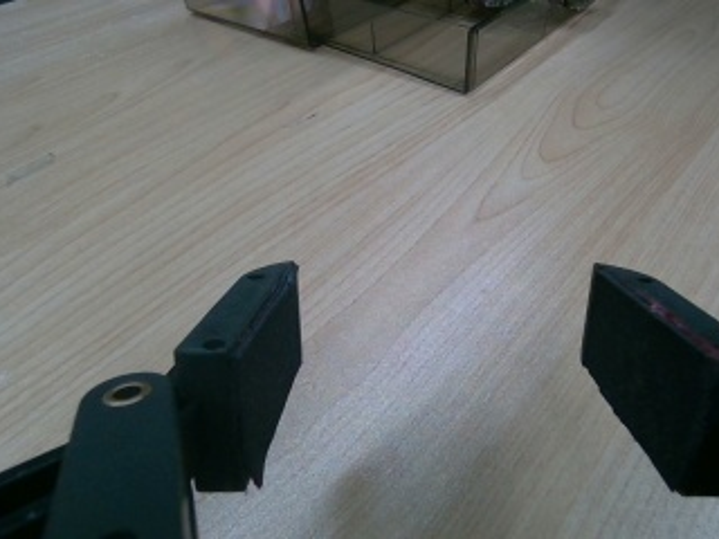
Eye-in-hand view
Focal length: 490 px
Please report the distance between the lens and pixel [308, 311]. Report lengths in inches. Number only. 6.0
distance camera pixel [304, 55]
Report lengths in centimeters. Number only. 28.3
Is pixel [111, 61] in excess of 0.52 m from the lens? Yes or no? no
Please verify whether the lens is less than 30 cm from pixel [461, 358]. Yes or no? yes
